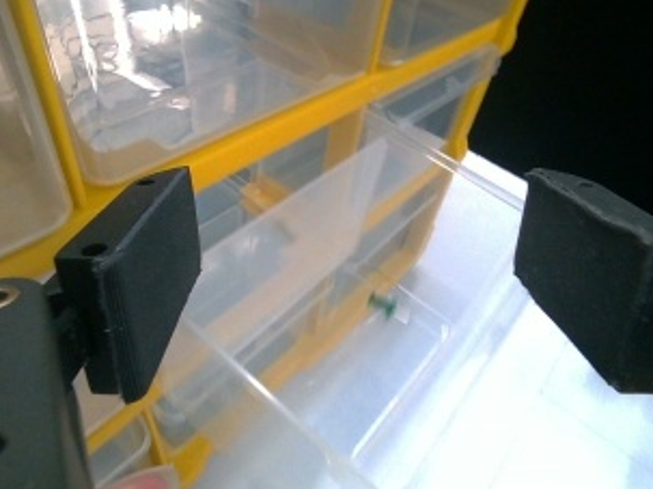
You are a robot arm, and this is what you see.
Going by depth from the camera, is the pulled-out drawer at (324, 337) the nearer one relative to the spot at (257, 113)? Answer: No
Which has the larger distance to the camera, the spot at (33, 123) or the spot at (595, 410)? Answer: The spot at (595, 410)
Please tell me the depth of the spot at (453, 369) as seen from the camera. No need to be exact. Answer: Around 0.34 m
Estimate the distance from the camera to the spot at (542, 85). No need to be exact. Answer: Around 0.85 m
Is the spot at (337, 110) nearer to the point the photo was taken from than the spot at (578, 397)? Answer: Yes
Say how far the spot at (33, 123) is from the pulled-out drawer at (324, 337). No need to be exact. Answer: Around 0.26 m
